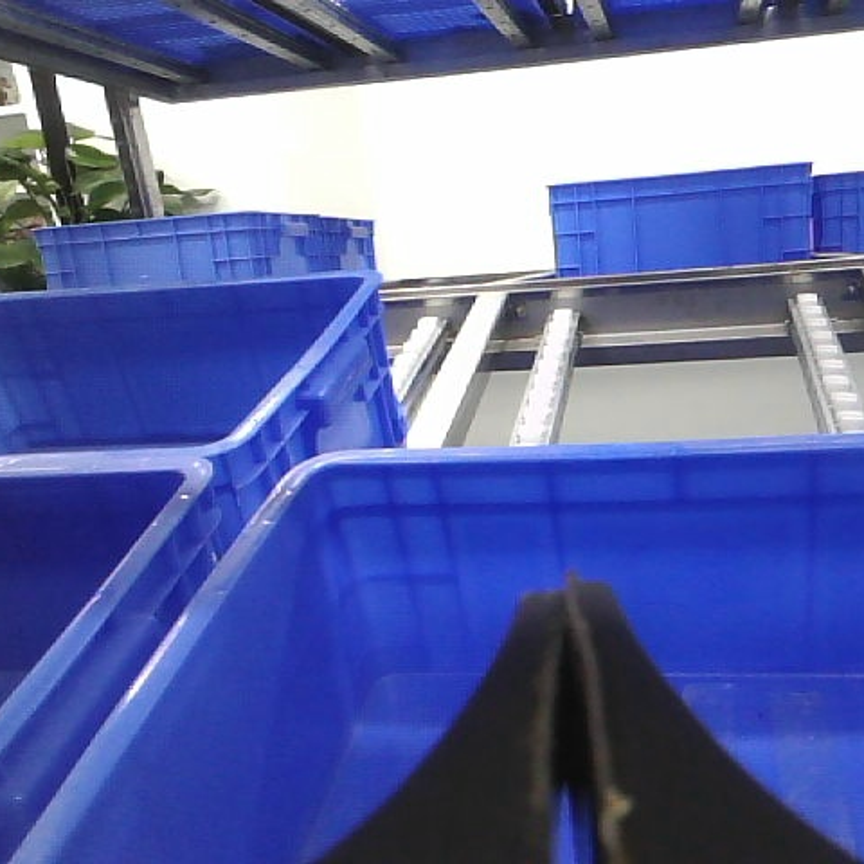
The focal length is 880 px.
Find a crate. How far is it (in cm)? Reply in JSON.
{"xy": [747, 215], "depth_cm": 131.2}
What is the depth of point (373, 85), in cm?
178.1
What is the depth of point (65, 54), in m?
1.57
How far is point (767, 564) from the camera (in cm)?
47.6
